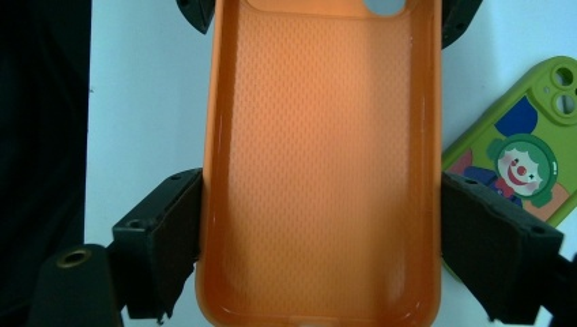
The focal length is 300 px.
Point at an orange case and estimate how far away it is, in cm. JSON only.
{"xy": [321, 255], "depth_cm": 8.4}
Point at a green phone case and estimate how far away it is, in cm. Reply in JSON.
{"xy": [513, 153], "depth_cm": 17.8}
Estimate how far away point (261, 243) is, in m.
0.08
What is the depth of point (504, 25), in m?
0.20
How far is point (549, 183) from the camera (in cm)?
17.7
